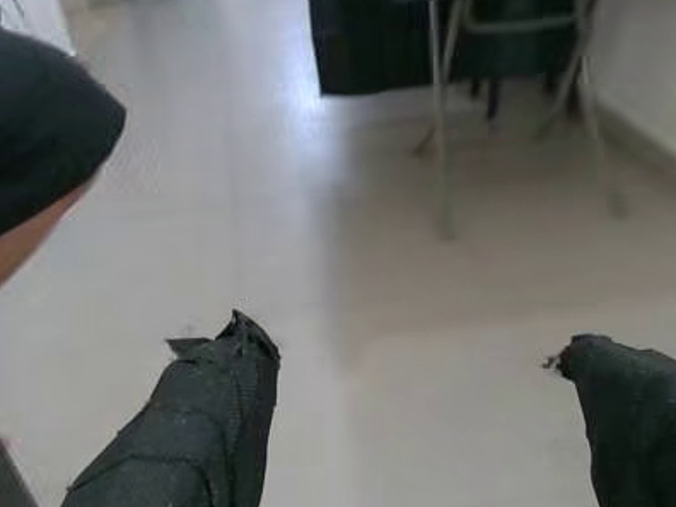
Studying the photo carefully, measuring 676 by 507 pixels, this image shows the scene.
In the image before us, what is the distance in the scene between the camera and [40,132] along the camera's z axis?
1.925ft

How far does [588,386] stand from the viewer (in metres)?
0.097

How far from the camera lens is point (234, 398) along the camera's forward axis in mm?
81

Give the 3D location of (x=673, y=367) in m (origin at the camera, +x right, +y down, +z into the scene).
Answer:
(0.041, 0.014, 0.083)

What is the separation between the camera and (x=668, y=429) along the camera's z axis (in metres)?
0.075

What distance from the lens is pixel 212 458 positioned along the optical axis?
0.071 meters

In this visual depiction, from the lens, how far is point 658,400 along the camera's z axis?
7.8 centimetres

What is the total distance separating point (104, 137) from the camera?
2.093 feet

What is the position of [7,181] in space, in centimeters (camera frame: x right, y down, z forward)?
(-26.4, -5.7, 58.2)

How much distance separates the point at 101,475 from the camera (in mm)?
69

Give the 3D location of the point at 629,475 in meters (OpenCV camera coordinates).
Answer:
(0.036, 0.027, 0.083)

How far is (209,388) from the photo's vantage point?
0.081 m
